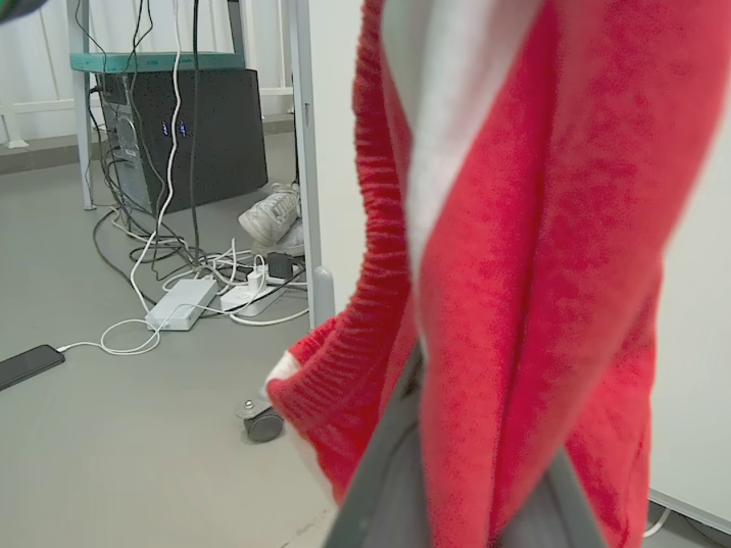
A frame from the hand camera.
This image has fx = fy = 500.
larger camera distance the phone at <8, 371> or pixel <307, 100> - The phone at <8, 371>.
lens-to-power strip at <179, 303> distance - 127.5 centimetres.
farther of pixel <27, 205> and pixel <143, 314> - Pixel <27, 205>.
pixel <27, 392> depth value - 102.7 centimetres.
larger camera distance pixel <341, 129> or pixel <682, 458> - Pixel <341, 129>.
